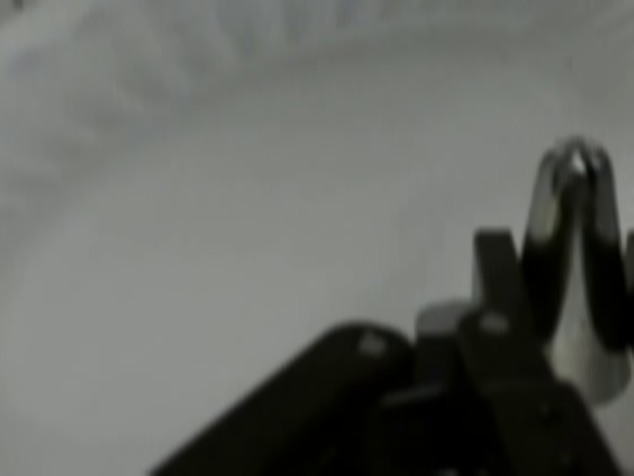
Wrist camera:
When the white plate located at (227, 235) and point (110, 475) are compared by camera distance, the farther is point (110, 475).
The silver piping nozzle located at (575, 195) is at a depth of 14.8 centimetres.
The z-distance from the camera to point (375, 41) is 13.6 centimetres.
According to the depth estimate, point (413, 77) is 14.7 centimetres from the camera.
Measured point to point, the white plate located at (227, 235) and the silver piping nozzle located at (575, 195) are 6.7 centimetres apart.
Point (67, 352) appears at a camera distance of 17.5 centimetres.
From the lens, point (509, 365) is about 11.2 centimetres away.
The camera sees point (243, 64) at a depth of 13.0 centimetres.
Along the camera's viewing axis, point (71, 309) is 16.5 centimetres out.
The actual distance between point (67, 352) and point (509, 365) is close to 9.8 centimetres.
